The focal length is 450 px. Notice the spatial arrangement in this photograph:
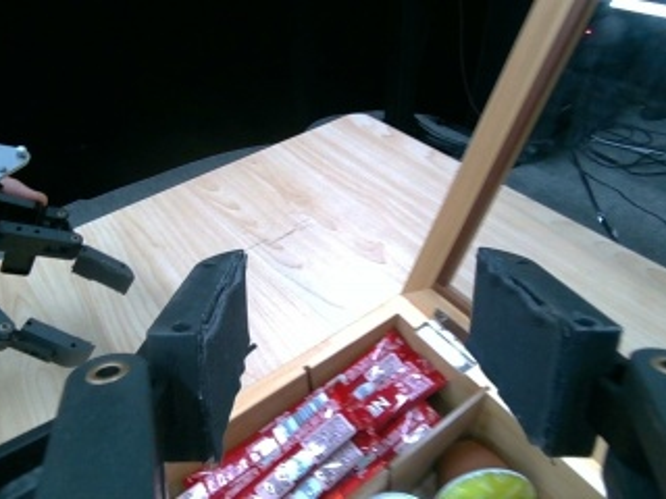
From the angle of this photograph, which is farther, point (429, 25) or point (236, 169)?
point (429, 25)

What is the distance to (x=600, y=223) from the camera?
142.8 cm

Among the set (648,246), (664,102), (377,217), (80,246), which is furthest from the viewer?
(664,102)

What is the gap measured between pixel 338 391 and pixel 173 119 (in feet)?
3.451

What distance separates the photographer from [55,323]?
0.381m

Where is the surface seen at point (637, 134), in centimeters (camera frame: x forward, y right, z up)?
(180.2, 120.1, 45.6)

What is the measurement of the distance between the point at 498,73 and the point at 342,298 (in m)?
1.322

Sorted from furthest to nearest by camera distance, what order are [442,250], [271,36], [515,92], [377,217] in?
[271,36]
[377,217]
[442,250]
[515,92]

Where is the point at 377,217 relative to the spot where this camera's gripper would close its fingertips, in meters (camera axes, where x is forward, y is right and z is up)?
(0.356, 0.040, 0.040)

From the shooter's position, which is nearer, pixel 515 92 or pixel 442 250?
pixel 515 92

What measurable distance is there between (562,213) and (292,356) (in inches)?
54.48

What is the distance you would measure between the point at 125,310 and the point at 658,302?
1.469 feet

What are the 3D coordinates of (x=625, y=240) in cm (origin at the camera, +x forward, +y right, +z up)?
(136.9, 87.5, 2.8)

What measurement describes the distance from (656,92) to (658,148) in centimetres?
26.3

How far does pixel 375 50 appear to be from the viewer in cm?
147.7

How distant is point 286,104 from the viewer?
133.8 cm

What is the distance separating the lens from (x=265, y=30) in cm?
117.9

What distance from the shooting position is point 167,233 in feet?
1.512

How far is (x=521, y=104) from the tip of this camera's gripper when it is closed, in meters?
0.161

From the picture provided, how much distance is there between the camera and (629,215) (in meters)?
1.452

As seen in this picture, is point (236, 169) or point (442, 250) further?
point (236, 169)

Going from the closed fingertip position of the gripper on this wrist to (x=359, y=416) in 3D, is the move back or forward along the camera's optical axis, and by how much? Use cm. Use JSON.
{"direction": "forward", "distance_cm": 12.5}

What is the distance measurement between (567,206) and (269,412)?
1501 mm

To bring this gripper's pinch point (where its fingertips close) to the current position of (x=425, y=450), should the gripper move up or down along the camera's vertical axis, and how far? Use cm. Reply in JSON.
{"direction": "down", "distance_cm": 9.5}

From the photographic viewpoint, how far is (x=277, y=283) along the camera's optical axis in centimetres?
40.5

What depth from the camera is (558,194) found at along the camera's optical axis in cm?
154.2

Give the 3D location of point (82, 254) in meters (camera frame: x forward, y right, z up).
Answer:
(0.303, -0.171, -0.004)
